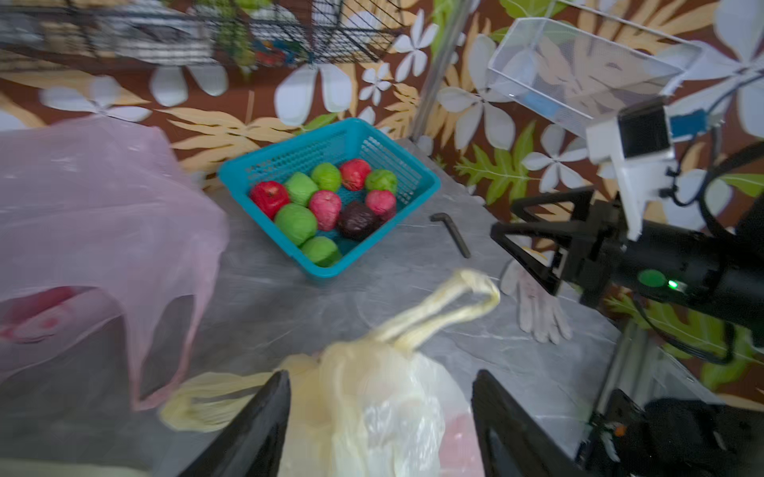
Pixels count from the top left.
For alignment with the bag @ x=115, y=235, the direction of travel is left.
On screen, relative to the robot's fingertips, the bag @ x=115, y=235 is higher.
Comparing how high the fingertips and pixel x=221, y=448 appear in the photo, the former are higher.
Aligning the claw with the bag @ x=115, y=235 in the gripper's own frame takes 32.6 centimetres to the left and 6.1 centimetres down.
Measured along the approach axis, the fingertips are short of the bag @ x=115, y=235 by 23.2 centimetres.
